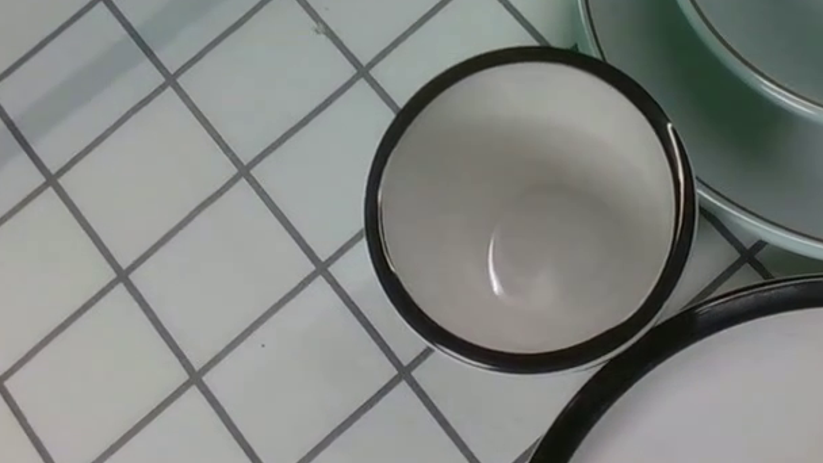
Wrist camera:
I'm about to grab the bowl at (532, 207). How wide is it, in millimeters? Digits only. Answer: 75
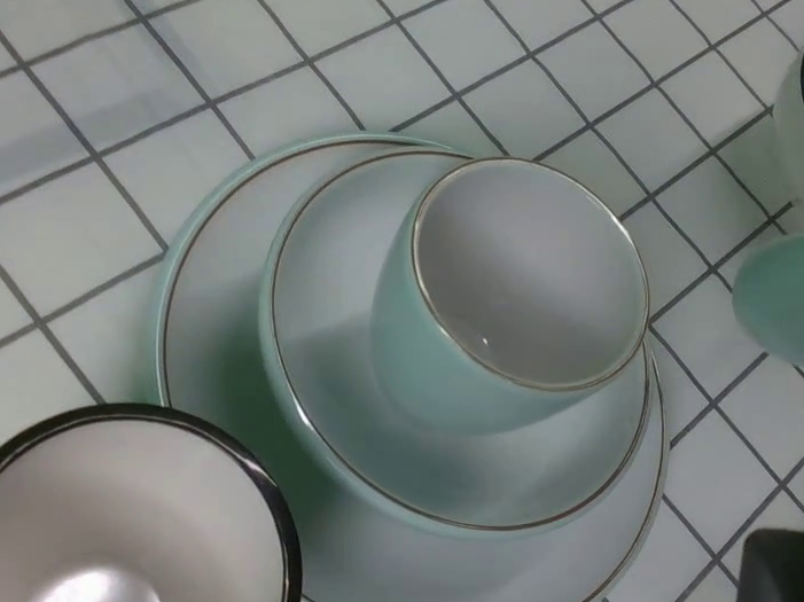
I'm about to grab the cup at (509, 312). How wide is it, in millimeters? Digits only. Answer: 76
